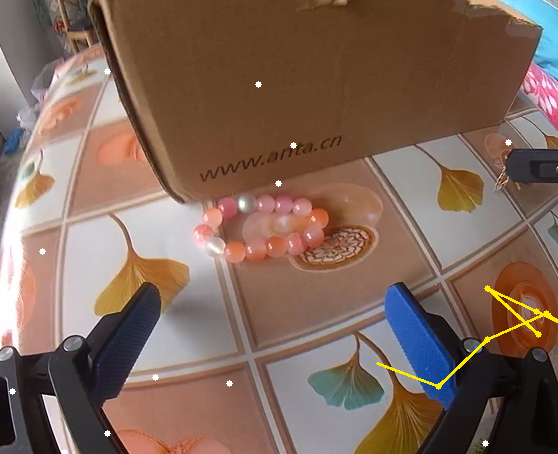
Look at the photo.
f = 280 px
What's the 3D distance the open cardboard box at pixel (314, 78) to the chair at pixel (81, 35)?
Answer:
Roughly 1.219 m.
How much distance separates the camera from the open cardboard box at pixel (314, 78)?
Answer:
0.102 m.
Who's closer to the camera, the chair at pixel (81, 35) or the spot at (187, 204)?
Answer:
The closer one is the spot at (187, 204).
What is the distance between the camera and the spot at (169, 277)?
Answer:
0.123 m, roughly.
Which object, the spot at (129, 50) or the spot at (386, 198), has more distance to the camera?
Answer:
It would be the spot at (386, 198).
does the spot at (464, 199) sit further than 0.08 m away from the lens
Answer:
yep
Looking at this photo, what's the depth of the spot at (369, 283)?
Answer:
It's 0.122 m away.
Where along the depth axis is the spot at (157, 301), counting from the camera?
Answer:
The spot at (157, 301) sits about 0.107 m away.
